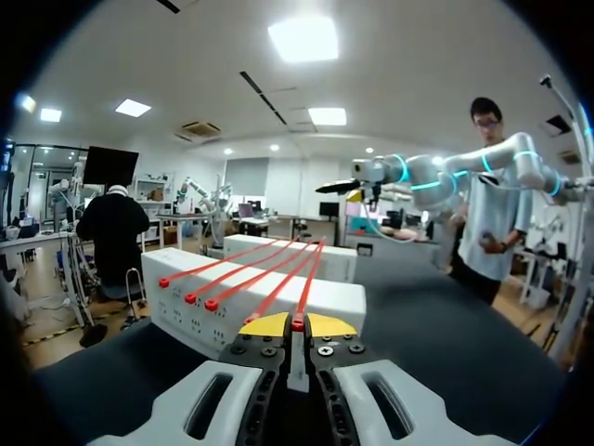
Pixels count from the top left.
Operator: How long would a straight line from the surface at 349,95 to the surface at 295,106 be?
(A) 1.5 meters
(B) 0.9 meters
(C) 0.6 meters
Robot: (B) 0.9 meters
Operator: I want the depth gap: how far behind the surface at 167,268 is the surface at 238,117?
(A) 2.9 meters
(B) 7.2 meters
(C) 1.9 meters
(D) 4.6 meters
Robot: (A) 2.9 meters
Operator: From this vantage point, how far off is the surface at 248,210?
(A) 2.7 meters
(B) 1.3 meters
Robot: (A) 2.7 meters
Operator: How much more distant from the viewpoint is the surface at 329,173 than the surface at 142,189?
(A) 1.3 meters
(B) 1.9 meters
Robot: (B) 1.9 meters
